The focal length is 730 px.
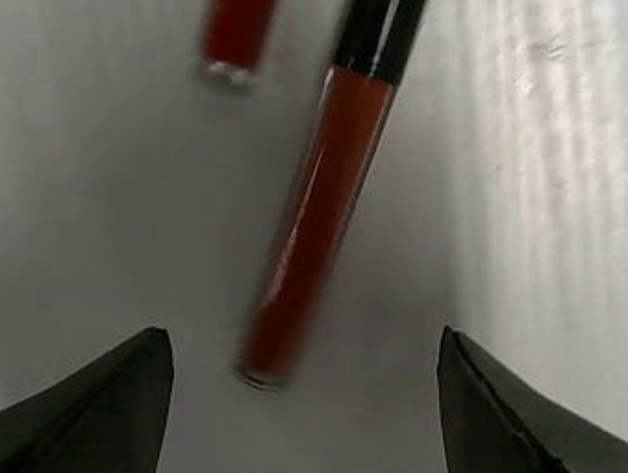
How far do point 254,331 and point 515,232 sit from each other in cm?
5.8

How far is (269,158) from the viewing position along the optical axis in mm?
148

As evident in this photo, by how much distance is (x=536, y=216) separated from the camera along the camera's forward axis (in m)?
0.147

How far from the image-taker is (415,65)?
0.465ft

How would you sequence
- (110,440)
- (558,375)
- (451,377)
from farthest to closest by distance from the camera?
(558,375) > (451,377) > (110,440)

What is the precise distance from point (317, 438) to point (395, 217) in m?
0.054

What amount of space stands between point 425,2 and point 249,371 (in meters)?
0.083

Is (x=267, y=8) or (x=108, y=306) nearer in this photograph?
(x=267, y=8)

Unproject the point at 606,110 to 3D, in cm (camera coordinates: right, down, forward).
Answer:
(5.7, -2.5, 14.1)

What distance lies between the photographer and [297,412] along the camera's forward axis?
0.531 ft

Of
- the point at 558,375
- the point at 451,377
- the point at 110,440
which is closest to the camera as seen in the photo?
the point at 110,440

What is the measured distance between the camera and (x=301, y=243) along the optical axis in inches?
5.75

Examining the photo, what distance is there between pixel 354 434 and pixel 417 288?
0.037 meters

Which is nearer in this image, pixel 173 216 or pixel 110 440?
pixel 110 440

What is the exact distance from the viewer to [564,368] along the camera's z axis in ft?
0.507

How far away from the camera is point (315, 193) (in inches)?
5.63

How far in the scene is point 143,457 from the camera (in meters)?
0.127

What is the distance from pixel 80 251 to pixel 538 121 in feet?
0.323

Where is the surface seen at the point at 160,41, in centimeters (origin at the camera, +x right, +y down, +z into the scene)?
(-3.0, -3.8, 14.5)

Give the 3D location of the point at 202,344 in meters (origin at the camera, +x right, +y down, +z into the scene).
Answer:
(-0.024, 0.024, 0.159)

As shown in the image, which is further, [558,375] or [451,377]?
[558,375]

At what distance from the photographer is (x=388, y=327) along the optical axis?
155 millimetres
